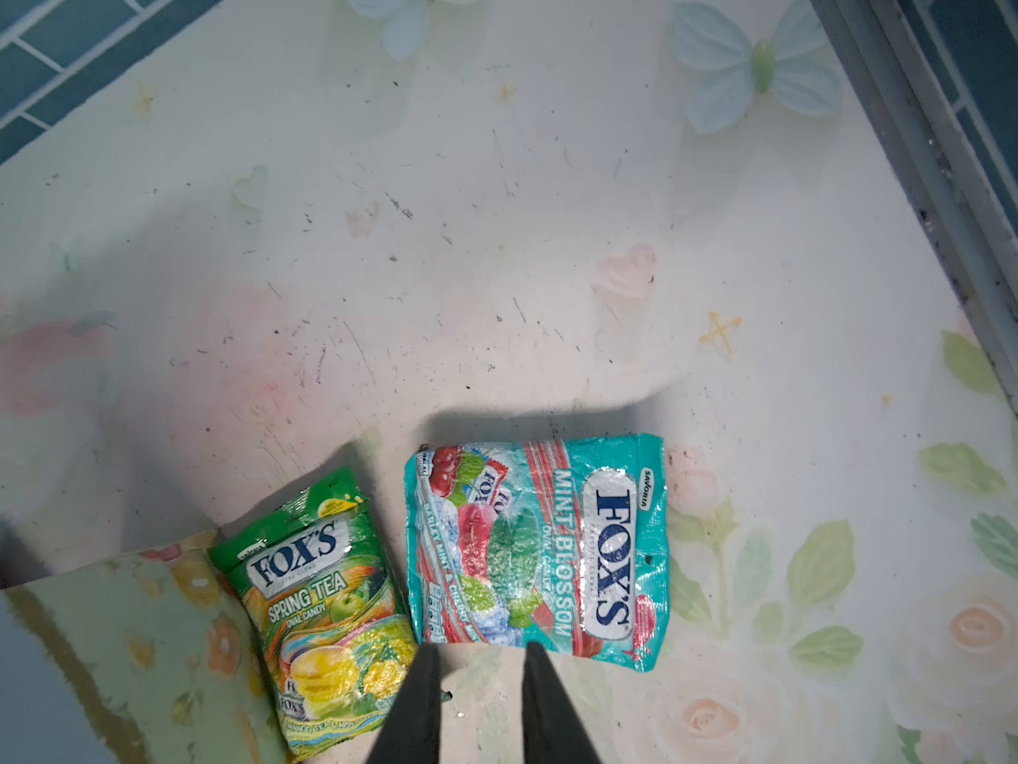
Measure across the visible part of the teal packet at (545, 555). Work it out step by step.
True span ≈ 16.3 cm
Edges: (408, 560), (668, 551)
Span in the image = √((668 - 408)² + (560 - 551)²) = 260 px
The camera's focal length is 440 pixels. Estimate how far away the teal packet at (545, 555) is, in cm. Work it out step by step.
Distance from the camera = focal length · true span / span in the image = 440 · 16.3 / 260 = 27.6 cm
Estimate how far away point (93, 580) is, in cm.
25.0
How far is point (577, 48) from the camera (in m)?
0.30
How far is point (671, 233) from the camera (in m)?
0.29
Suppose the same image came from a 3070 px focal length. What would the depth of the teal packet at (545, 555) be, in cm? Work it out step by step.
Distance from the camera = focal length · true span / span in the image = 3070 · 16.3 / 260 = 192.5 cm
